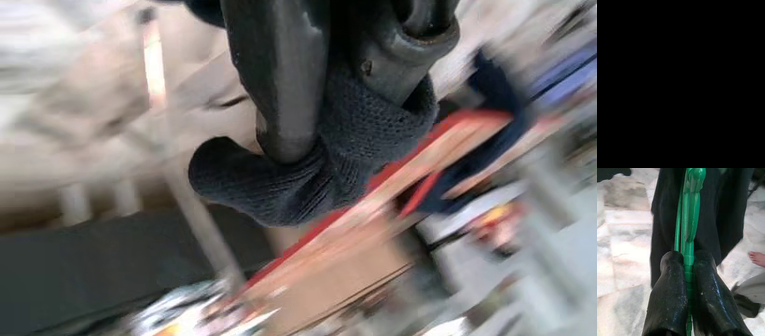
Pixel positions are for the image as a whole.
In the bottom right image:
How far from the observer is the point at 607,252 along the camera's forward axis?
2.633 ft

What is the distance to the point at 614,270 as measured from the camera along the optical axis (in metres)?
0.761

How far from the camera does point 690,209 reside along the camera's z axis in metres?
0.075

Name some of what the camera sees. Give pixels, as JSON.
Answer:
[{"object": "green hanger", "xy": [688, 220]}]

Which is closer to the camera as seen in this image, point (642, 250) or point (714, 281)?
point (714, 281)

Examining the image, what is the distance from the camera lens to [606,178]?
920 mm

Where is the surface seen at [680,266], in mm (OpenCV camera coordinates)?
(0, 8, 75)

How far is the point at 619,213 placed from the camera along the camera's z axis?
3.064ft

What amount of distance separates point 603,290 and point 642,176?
3.049 feet

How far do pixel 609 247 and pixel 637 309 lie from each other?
1.327 ft

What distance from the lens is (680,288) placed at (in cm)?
6.0

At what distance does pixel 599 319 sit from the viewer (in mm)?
641

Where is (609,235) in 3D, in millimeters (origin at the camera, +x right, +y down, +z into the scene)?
(-447, -103, 853)

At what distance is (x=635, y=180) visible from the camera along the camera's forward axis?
110.6 cm

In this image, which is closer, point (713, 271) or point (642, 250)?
point (713, 271)

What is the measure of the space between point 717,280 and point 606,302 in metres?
0.765

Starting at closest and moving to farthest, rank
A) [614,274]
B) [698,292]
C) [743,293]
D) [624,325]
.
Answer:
[698,292] < [743,293] < [624,325] < [614,274]

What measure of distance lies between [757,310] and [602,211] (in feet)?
3.327
